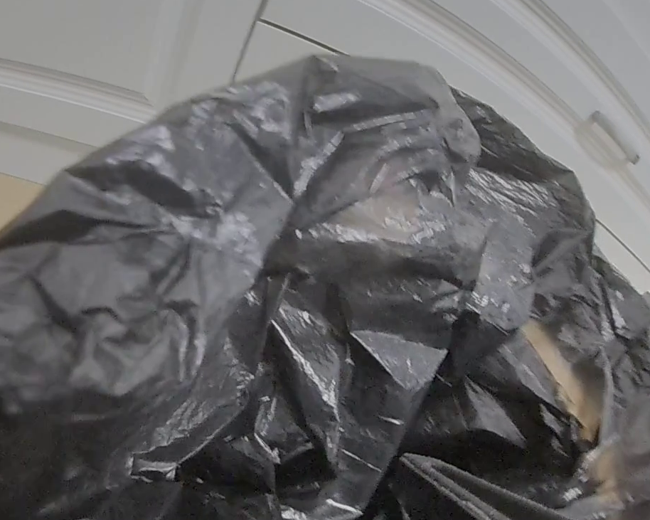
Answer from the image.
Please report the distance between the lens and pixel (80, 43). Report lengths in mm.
About 257 mm.
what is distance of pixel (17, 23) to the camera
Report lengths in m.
About 0.225 m.
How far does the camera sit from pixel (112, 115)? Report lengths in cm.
About 31.3 cm.
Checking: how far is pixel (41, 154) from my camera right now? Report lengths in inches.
About 13.0 in.
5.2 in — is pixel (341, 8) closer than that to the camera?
Nope.
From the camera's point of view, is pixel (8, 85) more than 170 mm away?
Yep.
